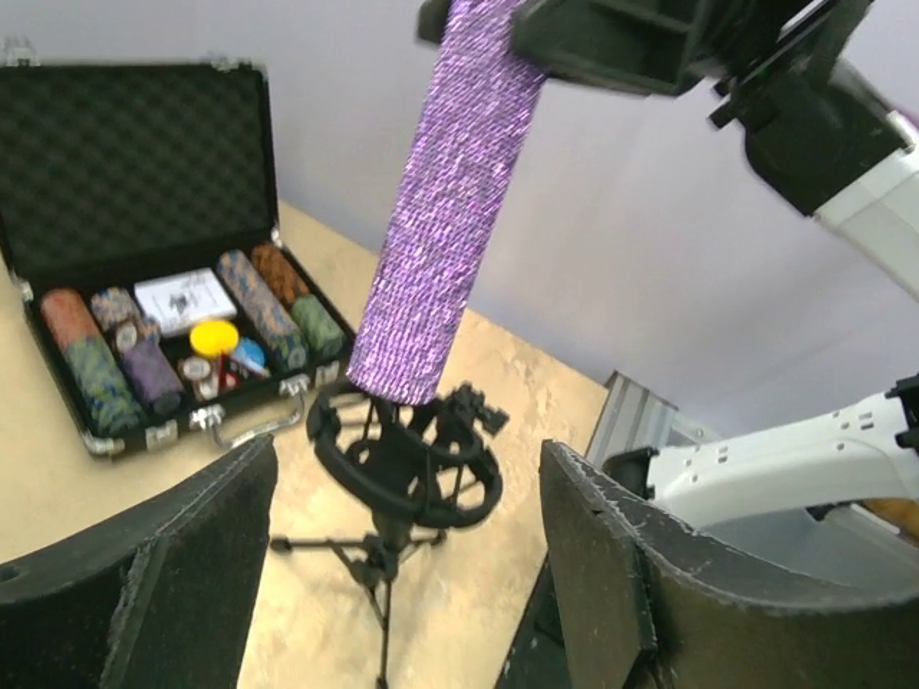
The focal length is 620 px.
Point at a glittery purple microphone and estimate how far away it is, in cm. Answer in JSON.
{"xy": [483, 92], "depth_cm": 21.0}
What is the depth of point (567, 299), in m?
0.83
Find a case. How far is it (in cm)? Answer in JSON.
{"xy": [124, 150], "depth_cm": 64.3}
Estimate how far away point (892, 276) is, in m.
0.35
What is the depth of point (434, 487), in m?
0.26
